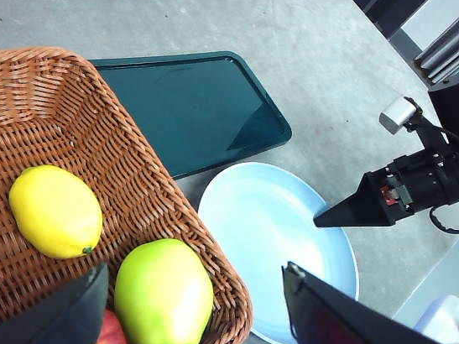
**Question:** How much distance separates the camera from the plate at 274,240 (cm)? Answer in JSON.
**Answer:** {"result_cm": 42.6}

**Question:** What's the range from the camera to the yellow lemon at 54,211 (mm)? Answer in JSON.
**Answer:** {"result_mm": 269}

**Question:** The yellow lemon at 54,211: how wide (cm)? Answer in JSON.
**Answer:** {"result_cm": 7.6}

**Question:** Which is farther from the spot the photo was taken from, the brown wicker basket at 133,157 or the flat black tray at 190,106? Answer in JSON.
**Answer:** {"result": "flat black tray"}

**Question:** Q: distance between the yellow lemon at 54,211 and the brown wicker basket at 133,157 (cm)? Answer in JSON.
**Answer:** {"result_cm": 8.8}

